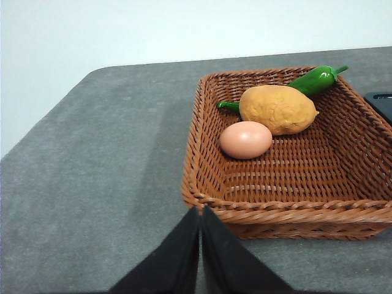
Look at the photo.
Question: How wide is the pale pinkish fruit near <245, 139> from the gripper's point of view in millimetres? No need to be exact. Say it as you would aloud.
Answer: Forty-three millimetres.

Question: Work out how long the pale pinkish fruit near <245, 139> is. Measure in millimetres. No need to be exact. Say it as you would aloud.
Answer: Sixty millimetres.

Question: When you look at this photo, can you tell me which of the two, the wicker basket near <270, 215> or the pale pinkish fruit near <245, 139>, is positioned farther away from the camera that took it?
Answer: The pale pinkish fruit.

